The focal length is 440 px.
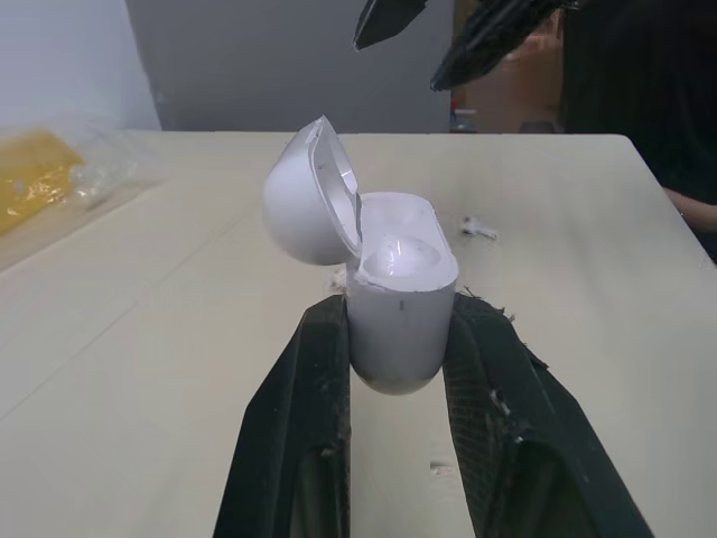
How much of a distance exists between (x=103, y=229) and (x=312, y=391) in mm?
428

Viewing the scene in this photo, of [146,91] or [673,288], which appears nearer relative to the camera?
[673,288]

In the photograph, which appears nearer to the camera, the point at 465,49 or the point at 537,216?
the point at 465,49

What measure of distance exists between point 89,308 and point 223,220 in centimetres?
14.4

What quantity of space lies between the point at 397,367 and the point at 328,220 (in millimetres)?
30

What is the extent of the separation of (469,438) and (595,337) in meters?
0.212

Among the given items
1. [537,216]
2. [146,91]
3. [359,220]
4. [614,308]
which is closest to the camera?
[359,220]

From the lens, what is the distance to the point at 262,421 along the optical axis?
63 millimetres

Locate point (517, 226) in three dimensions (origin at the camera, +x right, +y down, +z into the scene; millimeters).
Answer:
(129, -34, 360)

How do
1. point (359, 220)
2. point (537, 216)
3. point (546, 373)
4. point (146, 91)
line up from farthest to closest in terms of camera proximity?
point (146, 91) > point (537, 216) > point (359, 220) > point (546, 373)

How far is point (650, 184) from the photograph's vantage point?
0.420m

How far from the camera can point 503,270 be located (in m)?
0.310

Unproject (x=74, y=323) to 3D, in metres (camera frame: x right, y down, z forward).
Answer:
(-0.193, 0.037, 0.295)

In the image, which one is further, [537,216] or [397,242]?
[537,216]

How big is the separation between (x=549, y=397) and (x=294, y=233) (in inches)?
1.96

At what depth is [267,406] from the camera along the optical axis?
0.065 meters

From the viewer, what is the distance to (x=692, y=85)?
2.661ft

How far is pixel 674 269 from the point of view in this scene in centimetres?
30.1

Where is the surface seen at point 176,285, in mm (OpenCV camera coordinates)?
(-136, 12, 326)

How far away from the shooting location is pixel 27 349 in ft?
0.903

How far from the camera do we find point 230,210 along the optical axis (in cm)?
43.3

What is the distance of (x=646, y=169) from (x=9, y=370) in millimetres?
568

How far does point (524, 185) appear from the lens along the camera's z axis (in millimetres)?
427
